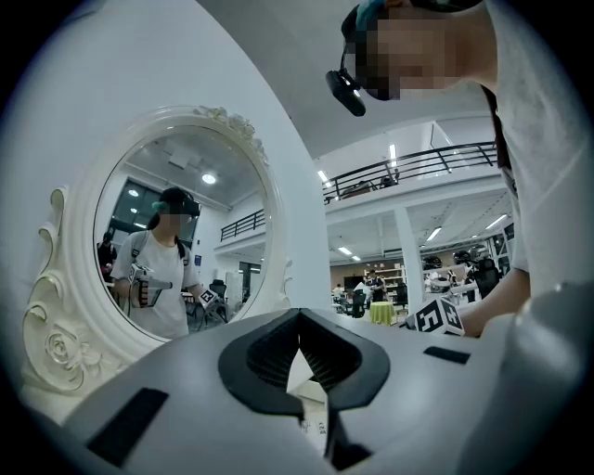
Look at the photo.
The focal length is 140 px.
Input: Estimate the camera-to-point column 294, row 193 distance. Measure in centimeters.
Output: 67.5
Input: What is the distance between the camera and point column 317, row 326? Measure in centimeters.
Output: 7.7
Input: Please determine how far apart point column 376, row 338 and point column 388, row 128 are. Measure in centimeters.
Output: 523.9
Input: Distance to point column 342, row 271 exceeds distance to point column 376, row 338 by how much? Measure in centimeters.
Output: 620.9
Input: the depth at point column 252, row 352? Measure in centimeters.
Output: 5.5
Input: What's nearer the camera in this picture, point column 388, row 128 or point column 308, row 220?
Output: point column 308, row 220
